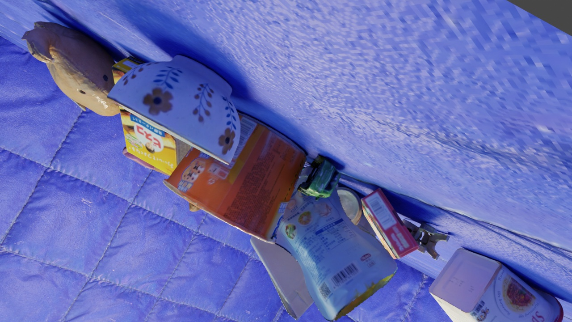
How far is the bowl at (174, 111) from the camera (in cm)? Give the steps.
Endpoints: (115, 83), (237, 147)
Real span ≈ 11.8 cm
Apparent span = √((237 − 115)² + (147 − 83)²) = 138 px
Focal length ≈ 410 px
Depth = focal length × real span ÷ apparent span = 410 × 11.8 ÷ 138 = 35.1 cm
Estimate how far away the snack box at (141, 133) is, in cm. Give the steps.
Endpoints: (112, 66), (171, 174)
Real span ≈ 15.1 cm
Apparent span = √((171 − 112)² + (174 − 66)²) = 123 px
Depth = focal length × real span ÷ apparent span = 410 × 15.1 ÷ 123 = 50.3 cm
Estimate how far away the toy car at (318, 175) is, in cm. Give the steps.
Endpoints: (326, 158), (306, 195)
Real span ≈ 4.9 cm
Apparent span = √((326 − 306)² + (195 − 158)²) = 42 px
Depth = focal length × real span ÷ apparent span = 410 × 4.9 ÷ 42 = 47.8 cm
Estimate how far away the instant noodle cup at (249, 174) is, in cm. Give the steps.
Endpoints: (163, 180), (276, 235)
Real span ≈ 15.0 cm
Apparent span = √((276 − 163)² + (235 − 180)²) = 126 px
Depth = focal length × real span ÷ apparent span = 410 × 15.0 ÷ 126 = 48.8 cm
